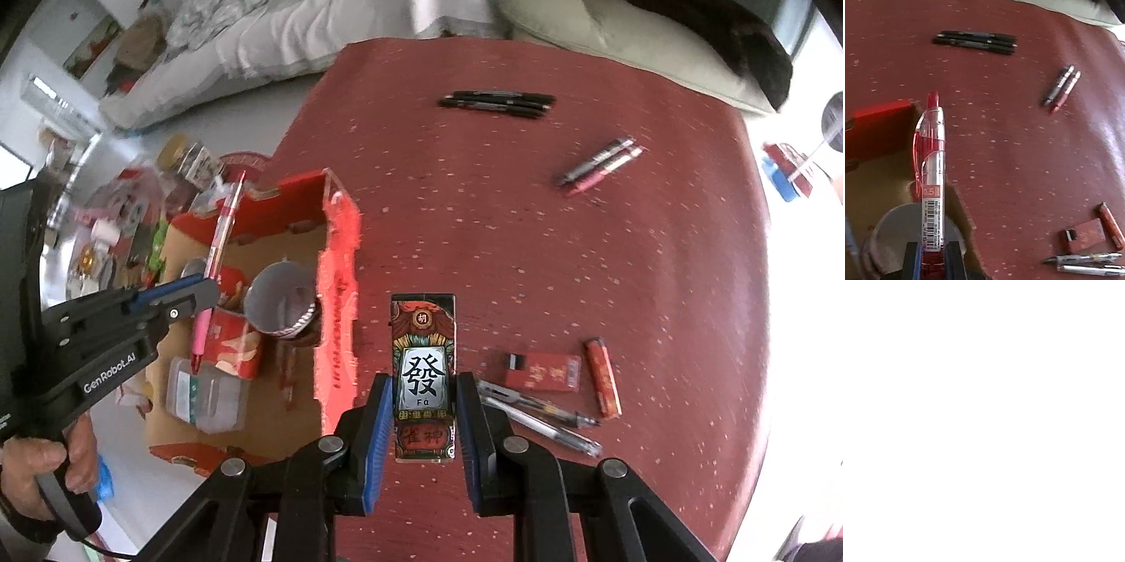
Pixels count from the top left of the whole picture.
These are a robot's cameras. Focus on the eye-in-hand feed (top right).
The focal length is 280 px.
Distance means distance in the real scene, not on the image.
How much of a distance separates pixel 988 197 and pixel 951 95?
14.8cm

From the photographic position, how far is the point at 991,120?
0.38 metres

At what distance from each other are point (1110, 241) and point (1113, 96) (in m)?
0.30

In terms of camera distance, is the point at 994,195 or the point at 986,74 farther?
the point at 986,74

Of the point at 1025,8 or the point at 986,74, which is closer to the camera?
the point at 986,74

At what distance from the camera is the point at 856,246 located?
0.23 meters

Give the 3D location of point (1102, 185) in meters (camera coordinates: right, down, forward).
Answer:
(0.185, 0.063, 0.398)

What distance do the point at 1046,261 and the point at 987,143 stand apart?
165mm

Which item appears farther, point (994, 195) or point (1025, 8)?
point (1025, 8)

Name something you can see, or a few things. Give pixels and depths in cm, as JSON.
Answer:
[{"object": "blue pen", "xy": [848, 235], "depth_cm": 23.1}, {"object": "red case", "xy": [1084, 237], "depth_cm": 33.2}, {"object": "red gel pen", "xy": [931, 185], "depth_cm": 11.9}, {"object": "orange lighter", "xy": [1112, 226], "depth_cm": 35.9}]

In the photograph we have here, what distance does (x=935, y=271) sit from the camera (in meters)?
0.10

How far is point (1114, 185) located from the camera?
40.8 centimetres

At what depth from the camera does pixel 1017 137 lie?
377 millimetres

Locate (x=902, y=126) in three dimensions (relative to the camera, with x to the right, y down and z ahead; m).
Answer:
(-0.079, -0.014, 0.260)

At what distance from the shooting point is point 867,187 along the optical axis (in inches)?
10.67

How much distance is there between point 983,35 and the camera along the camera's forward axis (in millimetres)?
452

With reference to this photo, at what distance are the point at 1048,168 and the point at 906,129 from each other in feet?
0.66

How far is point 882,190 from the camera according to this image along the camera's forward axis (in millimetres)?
276
